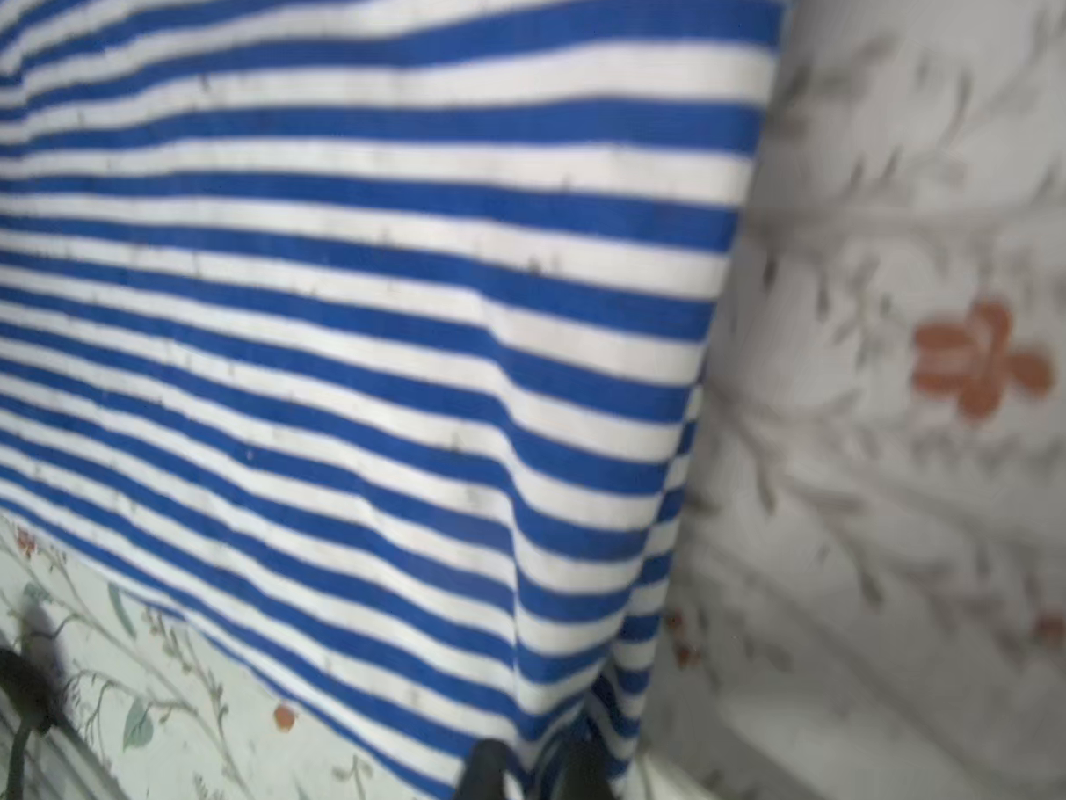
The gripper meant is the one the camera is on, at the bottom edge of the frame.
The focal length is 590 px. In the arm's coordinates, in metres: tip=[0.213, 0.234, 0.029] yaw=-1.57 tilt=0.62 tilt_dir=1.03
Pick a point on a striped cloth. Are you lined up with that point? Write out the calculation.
Striped cloth: at (362, 169)
Going straight down, the gripper lands at: (537, 779)
Offset right in the picture ~ -0.031 m
Offset up in the picture ~ 0.090 m
Picture right, in the arm's axes = (cos(yaw), sin(yaw)) = (cos(-1.57), sin(-1.57)) = (0.001, -1.000)
Picture up, in the arm's axes = (-sin(yaw), cos(yaw)) = (1.000, 0.001)
Move = offset right * picture right + offset up * picture up = -0.031 * (0.001, -1.000) + 0.090 * (1.000, 0.001) = (0.090, 0.031) m
Target = tip + move = (0.213, 0.234) + (0.090, 0.031) = (0.303, 0.265) m
Distance to move = sqrt(0.090**2 + 0.031**2) = 0.095 m
Lined up (within 0.02 m)? 0.095 >= 0.02, so no
